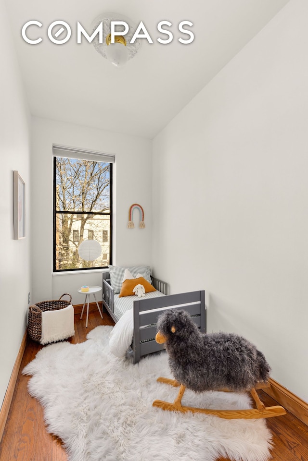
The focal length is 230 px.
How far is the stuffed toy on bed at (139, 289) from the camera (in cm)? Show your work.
Edges: (139, 284), (139, 297)
Physical size ≈ 17.0 cm
Size in the image = 297 − 284 = 13 px
Distance from the camera = focal length × physical size ÷ size in the image = 230 × 17.0 ÷ 13 = 300.8 cm
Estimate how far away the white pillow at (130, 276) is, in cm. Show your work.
Edges: (122, 282), (142, 276)
Physical size ≈ 28.8 cm
Size in the image = √((142 − 122)² + (282 − 276)²) = 21 px
Distance from the camera = focal length × physical size ÷ size in the image = 230 × 28.8 ÷ 21 = 315.4 cm
